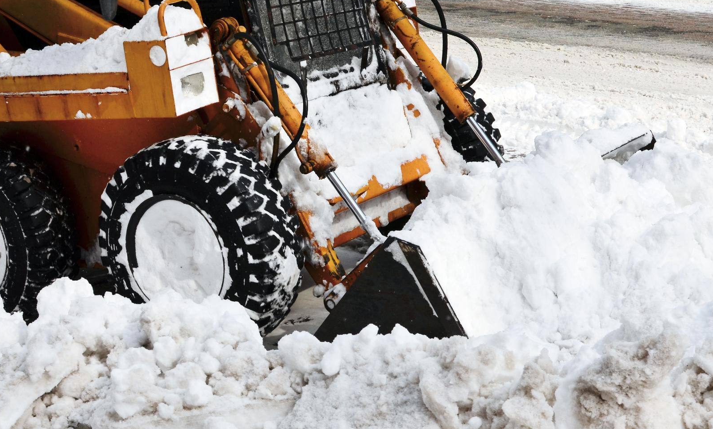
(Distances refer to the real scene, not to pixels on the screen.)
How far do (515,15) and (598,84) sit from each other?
395 centimetres

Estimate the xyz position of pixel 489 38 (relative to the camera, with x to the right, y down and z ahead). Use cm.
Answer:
(150, -198, 1013)

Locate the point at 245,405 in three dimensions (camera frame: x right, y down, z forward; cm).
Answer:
(-31, 54, 256)

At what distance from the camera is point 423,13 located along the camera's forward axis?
41.0 ft

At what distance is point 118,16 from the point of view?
396 centimetres

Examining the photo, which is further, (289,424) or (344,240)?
(344,240)

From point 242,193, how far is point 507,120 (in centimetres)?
394

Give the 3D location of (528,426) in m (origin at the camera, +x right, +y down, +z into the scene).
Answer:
(0.43, 0.52, 2.22)

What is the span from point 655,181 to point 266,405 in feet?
6.55

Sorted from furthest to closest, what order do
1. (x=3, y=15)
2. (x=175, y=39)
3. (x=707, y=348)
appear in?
(x=3, y=15), (x=175, y=39), (x=707, y=348)

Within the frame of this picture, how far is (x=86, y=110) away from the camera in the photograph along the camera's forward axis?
368 cm

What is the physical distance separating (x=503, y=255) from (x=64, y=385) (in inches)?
65.2

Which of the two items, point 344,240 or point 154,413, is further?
point 344,240

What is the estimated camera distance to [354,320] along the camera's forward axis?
10.5ft

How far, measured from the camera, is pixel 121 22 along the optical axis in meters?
3.96

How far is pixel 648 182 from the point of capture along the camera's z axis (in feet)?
12.2

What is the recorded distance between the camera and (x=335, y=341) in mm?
2712

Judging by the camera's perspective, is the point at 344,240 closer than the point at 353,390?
No

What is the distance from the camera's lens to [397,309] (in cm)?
316

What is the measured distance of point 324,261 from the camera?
11.5 feet

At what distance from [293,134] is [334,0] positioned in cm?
94

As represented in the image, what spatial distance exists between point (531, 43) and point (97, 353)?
7.71 meters

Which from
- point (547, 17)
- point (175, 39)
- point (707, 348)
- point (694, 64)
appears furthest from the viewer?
point (547, 17)
